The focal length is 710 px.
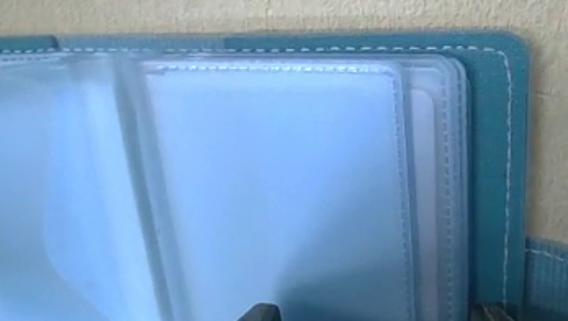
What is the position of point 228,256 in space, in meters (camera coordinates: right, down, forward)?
(-0.012, 0.022, 0.164)

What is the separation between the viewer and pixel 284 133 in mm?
149

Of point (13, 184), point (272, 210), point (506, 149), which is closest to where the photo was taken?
point (506, 149)

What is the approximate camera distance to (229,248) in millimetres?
163

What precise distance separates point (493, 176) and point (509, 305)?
0.029 m

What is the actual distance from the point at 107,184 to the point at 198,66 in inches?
1.46

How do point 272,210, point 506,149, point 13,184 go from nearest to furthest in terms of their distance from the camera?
point 506,149 → point 272,210 → point 13,184

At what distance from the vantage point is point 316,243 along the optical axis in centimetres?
15.4

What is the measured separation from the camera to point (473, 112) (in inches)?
5.27

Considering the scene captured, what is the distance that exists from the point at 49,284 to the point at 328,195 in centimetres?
7.8

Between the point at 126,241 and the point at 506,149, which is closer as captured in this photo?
the point at 506,149

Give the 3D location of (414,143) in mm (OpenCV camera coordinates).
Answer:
(26, -3, 139)

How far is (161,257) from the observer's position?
170 millimetres

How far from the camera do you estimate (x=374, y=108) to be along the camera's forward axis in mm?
140

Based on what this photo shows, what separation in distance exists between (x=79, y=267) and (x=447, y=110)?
9.8 cm

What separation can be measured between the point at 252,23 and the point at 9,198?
0.248 feet

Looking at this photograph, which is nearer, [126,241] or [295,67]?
[295,67]

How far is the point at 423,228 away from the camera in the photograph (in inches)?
5.67

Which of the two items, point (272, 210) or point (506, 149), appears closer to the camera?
point (506, 149)

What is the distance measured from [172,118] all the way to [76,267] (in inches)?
1.93

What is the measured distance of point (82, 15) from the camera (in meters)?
0.162

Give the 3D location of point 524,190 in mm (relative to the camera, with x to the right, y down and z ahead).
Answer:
(47, 6, 135)

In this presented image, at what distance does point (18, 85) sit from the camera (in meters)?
0.169
